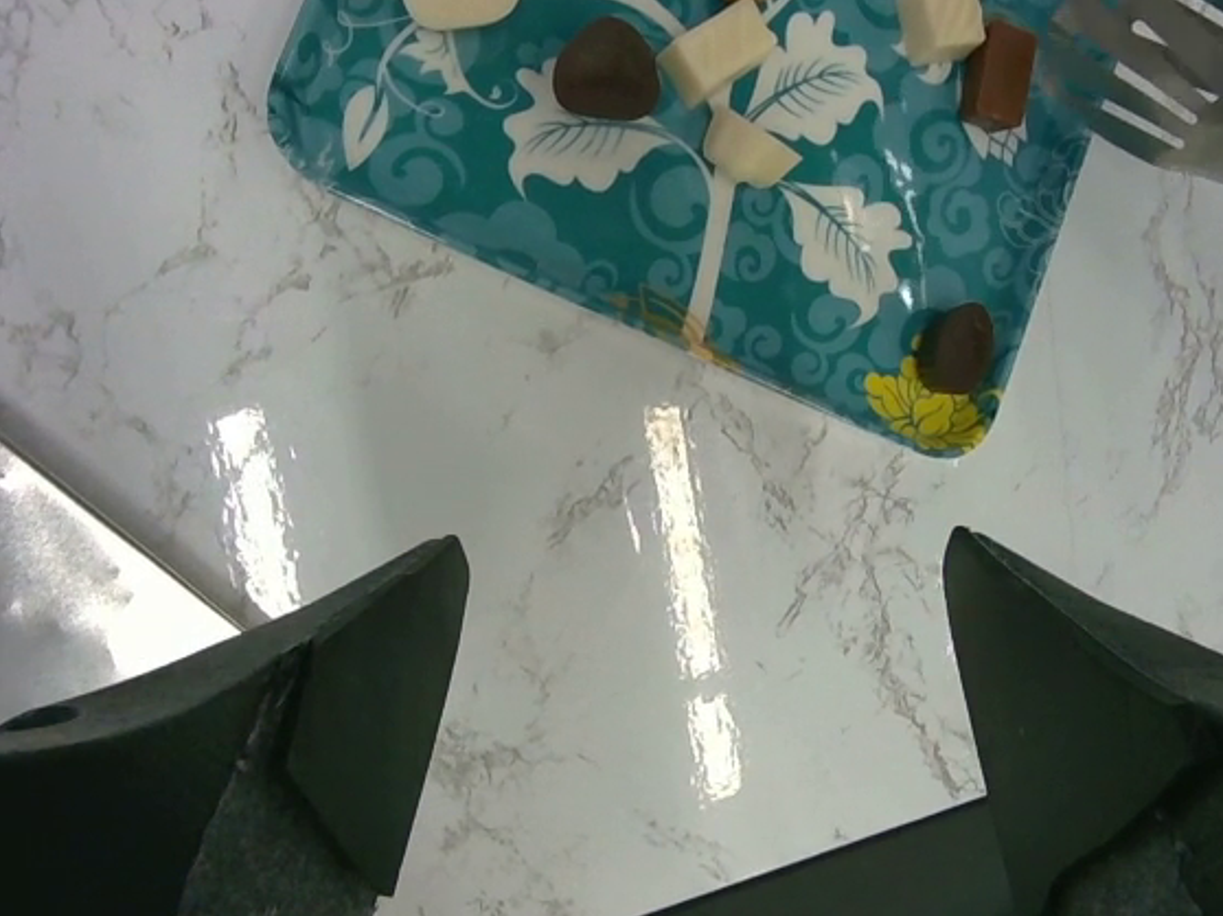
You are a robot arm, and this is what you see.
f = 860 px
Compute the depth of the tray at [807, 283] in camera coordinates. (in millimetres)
311 mm
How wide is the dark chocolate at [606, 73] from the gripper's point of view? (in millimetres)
31 mm
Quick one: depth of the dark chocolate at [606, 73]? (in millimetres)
261 mm
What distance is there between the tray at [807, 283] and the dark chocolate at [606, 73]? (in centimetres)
10.0 cm
